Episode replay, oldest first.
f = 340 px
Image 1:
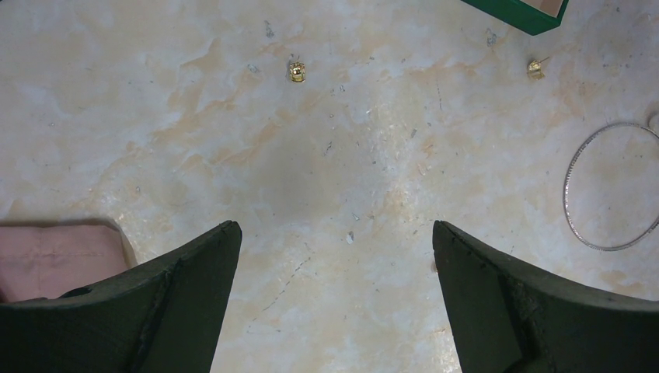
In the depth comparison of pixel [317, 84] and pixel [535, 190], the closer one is pixel [317, 84].
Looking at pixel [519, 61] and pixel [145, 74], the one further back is pixel [519, 61].
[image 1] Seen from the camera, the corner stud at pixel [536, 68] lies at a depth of 0.243 m.
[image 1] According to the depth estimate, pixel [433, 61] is 0.230 m from the camera.
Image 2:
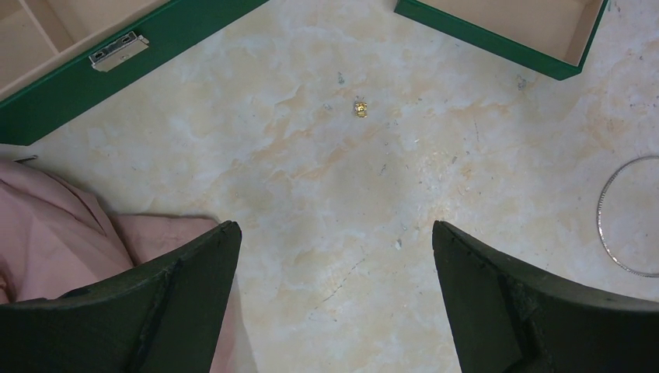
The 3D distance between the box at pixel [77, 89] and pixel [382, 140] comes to 0.225 m.
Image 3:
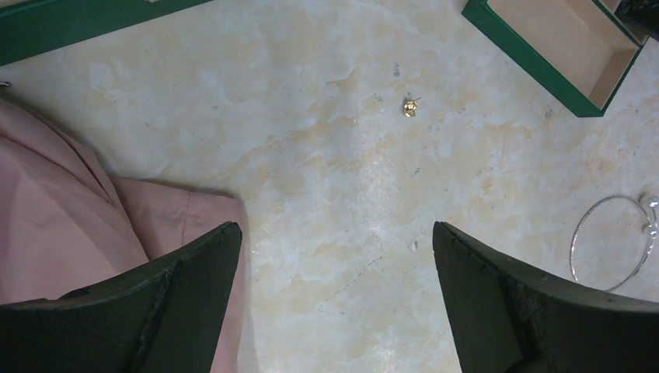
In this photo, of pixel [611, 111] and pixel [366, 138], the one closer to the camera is pixel [366, 138].
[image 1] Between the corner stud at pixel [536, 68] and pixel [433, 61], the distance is 0.080 m.
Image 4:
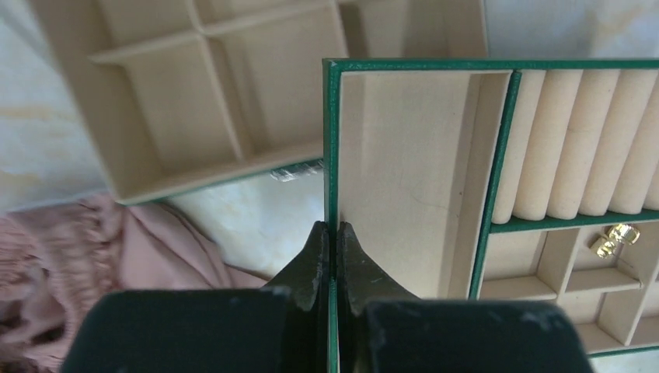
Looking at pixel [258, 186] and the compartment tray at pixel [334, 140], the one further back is pixel [258, 186].
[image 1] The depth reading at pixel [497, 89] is 0.243 m.
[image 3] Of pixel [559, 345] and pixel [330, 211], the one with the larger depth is pixel [330, 211].
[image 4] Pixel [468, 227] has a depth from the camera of 0.151 m.
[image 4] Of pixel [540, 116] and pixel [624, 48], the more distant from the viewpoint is pixel [624, 48].
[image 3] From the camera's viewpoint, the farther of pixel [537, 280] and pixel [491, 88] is pixel [491, 88].
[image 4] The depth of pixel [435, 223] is 0.155 m.
